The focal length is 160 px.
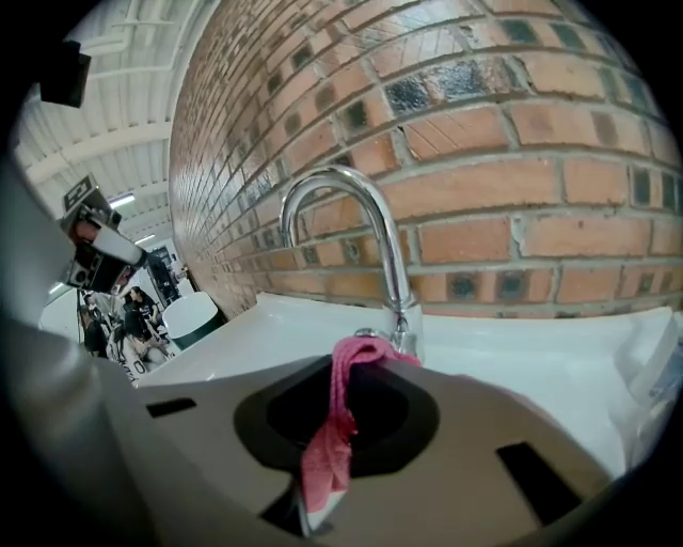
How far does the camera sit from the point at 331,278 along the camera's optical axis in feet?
1.043

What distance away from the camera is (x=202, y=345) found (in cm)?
35.4

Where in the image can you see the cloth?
[339, 411]

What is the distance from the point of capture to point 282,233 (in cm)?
19.9

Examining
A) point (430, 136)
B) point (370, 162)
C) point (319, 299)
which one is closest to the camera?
point (430, 136)

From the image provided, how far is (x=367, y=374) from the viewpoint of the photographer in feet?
0.247

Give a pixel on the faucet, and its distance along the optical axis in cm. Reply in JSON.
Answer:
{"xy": [393, 248], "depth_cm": 14.4}

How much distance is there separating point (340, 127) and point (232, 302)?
116.8cm

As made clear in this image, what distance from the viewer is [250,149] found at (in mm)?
299

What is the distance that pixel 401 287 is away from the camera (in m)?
0.158

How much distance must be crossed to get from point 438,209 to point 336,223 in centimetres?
15.2

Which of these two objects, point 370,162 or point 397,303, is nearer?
point 397,303

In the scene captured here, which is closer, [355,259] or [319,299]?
[355,259]

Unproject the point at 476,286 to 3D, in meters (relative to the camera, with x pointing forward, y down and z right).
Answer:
(0.173, 0.021, 0.178)

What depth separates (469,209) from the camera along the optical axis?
0.148 meters

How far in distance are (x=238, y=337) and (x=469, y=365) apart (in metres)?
0.525

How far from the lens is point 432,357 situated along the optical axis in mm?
202

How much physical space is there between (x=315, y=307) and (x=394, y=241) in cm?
27.4

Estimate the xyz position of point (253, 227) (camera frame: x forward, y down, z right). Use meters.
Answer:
(0.414, -0.124, -0.246)
